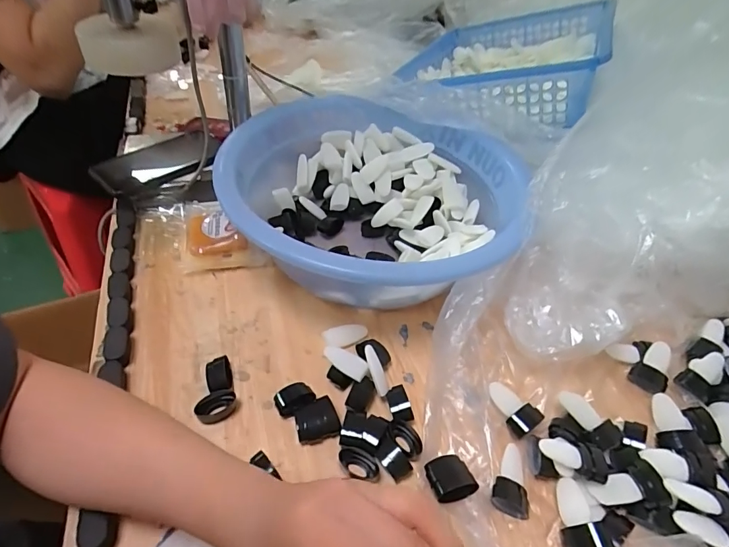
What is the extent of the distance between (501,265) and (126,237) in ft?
1.374

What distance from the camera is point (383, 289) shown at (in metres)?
0.415

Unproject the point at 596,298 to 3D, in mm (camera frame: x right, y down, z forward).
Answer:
(226, 25, 415)

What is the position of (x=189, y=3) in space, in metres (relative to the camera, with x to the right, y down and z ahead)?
(-0.166, -0.256, 0.405)

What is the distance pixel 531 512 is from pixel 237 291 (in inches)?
13.80

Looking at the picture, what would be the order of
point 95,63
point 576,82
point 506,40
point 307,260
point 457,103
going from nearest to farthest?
point 307,260 → point 95,63 → point 576,82 → point 457,103 → point 506,40

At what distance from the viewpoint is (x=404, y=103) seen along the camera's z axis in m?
0.577

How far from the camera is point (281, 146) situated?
1.862 ft

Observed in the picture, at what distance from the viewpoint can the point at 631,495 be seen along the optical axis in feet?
1.073

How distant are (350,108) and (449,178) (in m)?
0.173

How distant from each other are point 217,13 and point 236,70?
0.100 meters

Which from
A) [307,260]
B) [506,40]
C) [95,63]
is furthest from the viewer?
[506,40]

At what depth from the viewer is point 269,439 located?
357 mm

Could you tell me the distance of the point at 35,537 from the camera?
0.394m

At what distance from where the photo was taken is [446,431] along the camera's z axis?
36.7 centimetres

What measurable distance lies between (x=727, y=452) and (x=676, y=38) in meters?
0.553

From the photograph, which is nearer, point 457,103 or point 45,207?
point 457,103

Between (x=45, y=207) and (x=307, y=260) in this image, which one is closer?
(x=307, y=260)

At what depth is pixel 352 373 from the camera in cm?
38.3

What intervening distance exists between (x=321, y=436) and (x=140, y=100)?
694 millimetres

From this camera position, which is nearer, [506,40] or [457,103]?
[457,103]

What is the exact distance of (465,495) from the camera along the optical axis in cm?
32.8

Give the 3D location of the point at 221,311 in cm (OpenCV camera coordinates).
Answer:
(-15.2, 4.0, 45.3)
